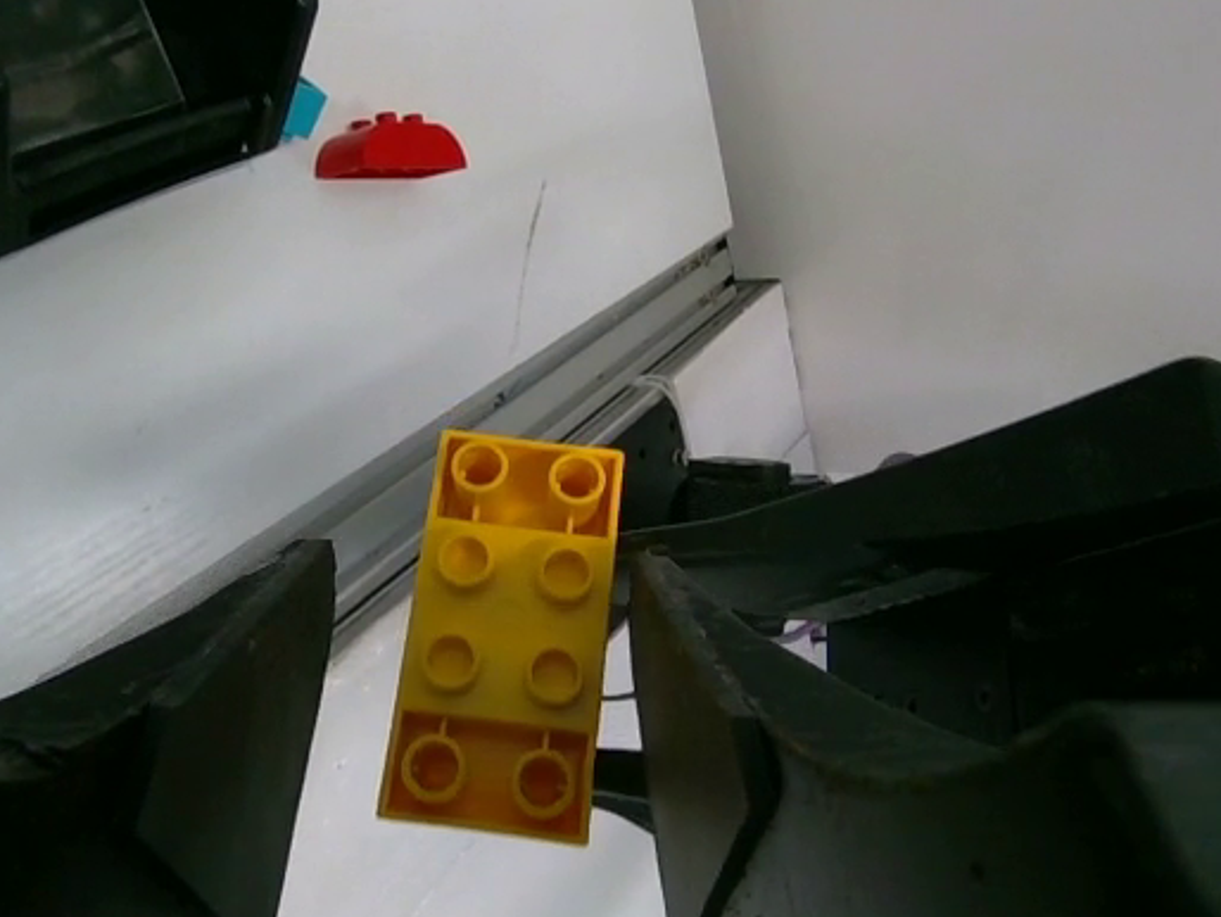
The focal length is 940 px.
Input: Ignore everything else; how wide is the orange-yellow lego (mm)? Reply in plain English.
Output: To fit around the orange-yellow lego, the fingers should spread 31 mm.
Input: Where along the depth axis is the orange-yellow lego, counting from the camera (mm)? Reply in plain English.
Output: The depth at the orange-yellow lego is 144 mm.
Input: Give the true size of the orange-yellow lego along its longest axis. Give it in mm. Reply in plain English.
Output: Along its longest axis, the orange-yellow lego measures 62 mm.
